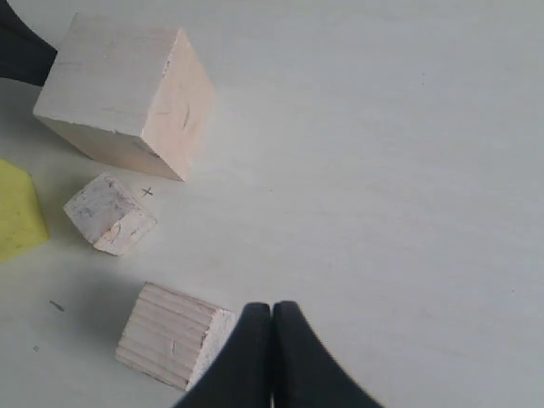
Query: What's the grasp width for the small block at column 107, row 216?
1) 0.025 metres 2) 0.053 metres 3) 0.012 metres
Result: 2) 0.053 metres
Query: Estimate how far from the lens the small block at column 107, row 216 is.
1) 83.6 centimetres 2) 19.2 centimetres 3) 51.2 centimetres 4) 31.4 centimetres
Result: 4) 31.4 centimetres
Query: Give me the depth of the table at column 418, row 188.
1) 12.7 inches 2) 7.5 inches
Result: 1) 12.7 inches
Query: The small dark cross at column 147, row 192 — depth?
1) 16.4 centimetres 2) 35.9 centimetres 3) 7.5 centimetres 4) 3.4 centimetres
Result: 2) 35.9 centimetres
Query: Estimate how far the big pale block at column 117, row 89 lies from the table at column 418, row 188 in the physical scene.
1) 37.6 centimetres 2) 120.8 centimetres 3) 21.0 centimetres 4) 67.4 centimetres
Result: 3) 21.0 centimetres
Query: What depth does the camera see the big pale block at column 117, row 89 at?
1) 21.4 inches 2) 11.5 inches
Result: 2) 11.5 inches
